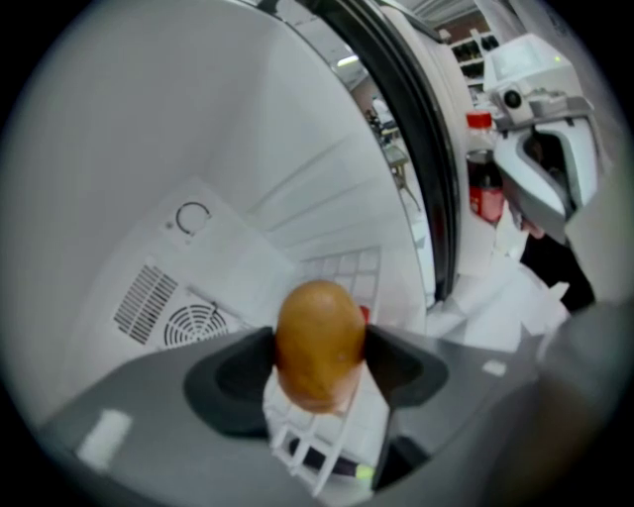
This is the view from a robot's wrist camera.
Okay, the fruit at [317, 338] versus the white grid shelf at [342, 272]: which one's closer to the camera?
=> The fruit
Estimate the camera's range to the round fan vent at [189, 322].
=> 13.6 centimeters
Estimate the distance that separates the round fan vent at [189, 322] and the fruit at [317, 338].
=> 17.1 centimeters
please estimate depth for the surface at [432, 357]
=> 4.0 centimeters
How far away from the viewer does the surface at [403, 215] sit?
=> 13.6 centimeters
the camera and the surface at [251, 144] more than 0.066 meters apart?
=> Yes
